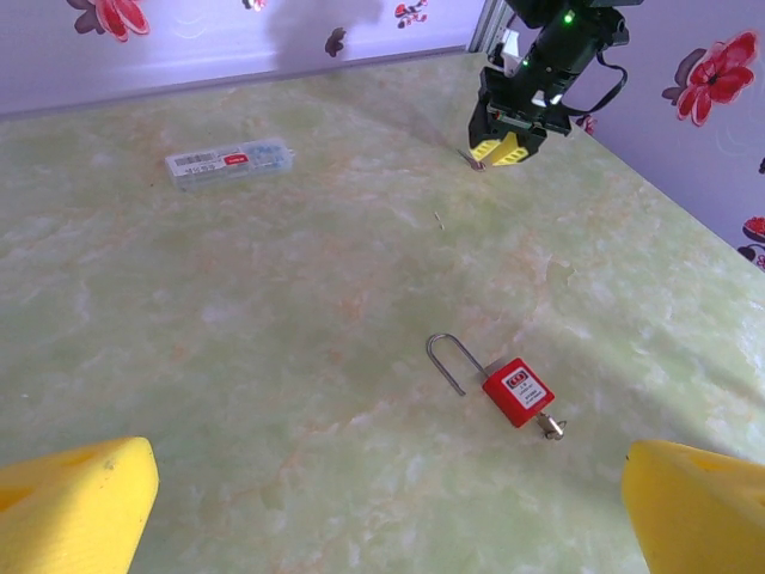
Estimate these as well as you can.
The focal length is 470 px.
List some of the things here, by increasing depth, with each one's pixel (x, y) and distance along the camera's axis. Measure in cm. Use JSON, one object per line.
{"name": "small metal pin", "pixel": [552, 429], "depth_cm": 38.3}
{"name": "red padlock", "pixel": [515, 388], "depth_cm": 38.6}
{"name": "clear plastic box", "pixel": [190, 171], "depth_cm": 46.3}

